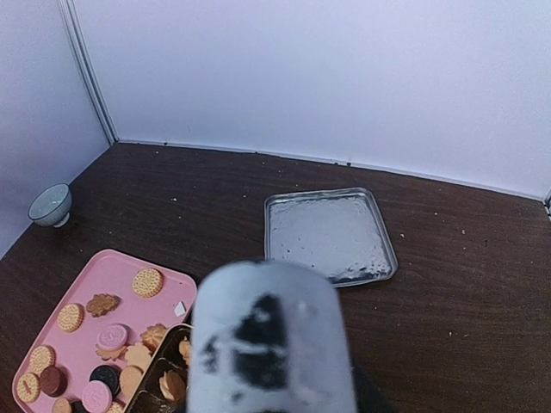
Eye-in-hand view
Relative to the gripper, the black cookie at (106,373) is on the left.
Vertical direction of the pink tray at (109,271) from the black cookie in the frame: up
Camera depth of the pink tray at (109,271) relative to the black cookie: farther.
